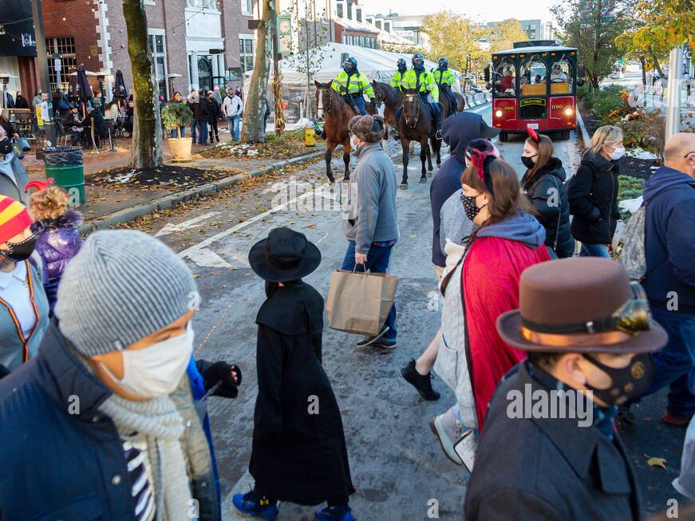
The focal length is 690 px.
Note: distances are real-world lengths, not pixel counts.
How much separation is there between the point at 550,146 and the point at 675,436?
2383mm

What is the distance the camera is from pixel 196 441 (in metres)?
2.12

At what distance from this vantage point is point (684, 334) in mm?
4380

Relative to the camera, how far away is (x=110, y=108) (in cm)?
2187

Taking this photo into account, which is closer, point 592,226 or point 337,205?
point 592,226

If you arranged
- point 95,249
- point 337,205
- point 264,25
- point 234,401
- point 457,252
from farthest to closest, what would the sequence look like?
point 264,25, point 337,205, point 234,401, point 457,252, point 95,249

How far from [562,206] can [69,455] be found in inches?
188

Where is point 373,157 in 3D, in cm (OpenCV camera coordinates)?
(23, -90, 599)

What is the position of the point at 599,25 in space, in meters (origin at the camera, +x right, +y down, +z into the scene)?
(10.19, -9.55, 28.02)

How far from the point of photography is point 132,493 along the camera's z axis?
1.79m

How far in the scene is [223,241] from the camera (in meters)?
10.3

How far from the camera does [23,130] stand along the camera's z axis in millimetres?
21411

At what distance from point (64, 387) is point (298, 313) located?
2109 mm

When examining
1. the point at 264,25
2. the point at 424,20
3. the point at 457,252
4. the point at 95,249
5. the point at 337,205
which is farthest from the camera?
the point at 424,20

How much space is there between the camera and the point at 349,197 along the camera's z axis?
6097 mm

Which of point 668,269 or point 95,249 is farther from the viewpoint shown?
point 668,269

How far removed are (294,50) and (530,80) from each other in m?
12.8

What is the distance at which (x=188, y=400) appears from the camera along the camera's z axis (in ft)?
7.17

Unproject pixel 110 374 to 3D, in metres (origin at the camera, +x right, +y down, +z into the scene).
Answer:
(-0.61, 0.29, 1.75)

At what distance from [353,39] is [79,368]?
74.6 meters

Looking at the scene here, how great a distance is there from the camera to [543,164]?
18.5 ft

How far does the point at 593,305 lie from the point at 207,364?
165 cm

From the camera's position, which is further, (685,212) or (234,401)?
(234,401)
